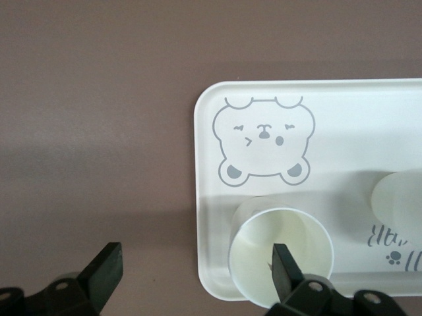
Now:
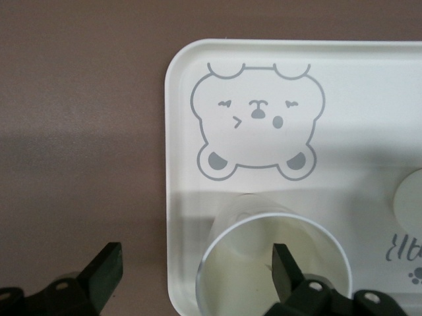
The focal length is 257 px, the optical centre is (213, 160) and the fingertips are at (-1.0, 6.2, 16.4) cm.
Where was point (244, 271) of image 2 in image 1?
[257, 257]
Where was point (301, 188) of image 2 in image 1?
[299, 191]
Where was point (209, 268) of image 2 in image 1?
[230, 253]
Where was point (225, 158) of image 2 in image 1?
[239, 169]
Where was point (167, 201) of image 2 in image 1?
[197, 203]
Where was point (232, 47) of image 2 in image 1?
[243, 86]
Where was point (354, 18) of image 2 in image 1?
[334, 62]
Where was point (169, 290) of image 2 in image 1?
[199, 274]
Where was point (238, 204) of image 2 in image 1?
[251, 204]
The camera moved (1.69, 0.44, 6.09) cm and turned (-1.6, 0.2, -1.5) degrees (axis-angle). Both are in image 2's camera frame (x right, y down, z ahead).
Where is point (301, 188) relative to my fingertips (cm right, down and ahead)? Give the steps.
Same point in image 1: (299, 191)
Lens distortion: small
Corrected for the turn = (299, 191) rotated by (1.6, -0.2, 1.5) degrees = (297, 186)
Shift in x = 297 - 301 = -4 px, too small to triangulate
Depth ≈ 20.4 cm
Right of the camera = (x - centre x) × depth / focal length = (301 - 213) × 20.4 / 257 = 7.0 cm
Down from the camera = (y - centre y) × depth / focal length = (188 - 160) × 20.4 / 257 = 2.2 cm
From the fingertips = (right, down, depth) - fingertips = (7.0, 2.2, 20.4) - (-1.0, 6.2, 16.4) = (8.0, -4.0, 4.0) cm
Between the fingers? no
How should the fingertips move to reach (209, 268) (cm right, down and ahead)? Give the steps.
Same point in image 1: (230, 253)
Lens distortion: small
Corrected for the turn = (230, 253) rotated by (1.6, -0.2, 1.5) degrees = (227, 245)
Shift in y = 245 - 268 = -23 px
Pixels from centre = 245 - 160 = 85 px
Depth = (focal length × move down - pixels from centre × move ahead) / shift = (257 × 0.44 - 85 × 6.09) / (-23) = (113.08 - 517.65) / (-23) = -404.57 / (-23) = 17.6 cm
Right of the camera = (x - centre x) × depth / focal length = (209 - 213) × 17.6 / 257 = -0.3 cm
Down from the camera = (y - centre y) × depth / focal length = (268 - 160) × 17.6 / 257 = 7.4 cm
From the fingertips = (right, down, depth) - fingertips = (-0.3, 7.4, 17.6) - (-1.0, 6.2, 16.4) = (0.7, 1.2, 1.2) cm
Between the fingers? maybe
